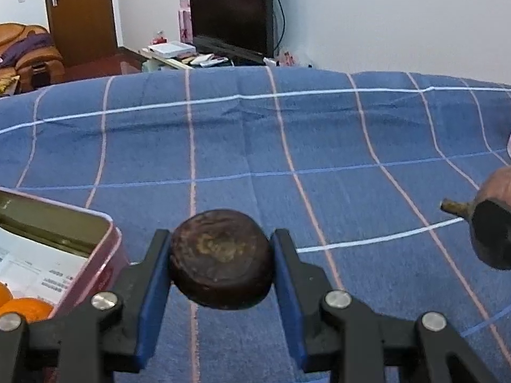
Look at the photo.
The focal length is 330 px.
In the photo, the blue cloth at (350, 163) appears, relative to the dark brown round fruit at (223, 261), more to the right.
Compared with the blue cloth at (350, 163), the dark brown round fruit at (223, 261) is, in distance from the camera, closer.
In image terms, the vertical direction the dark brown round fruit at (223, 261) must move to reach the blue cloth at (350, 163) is up.
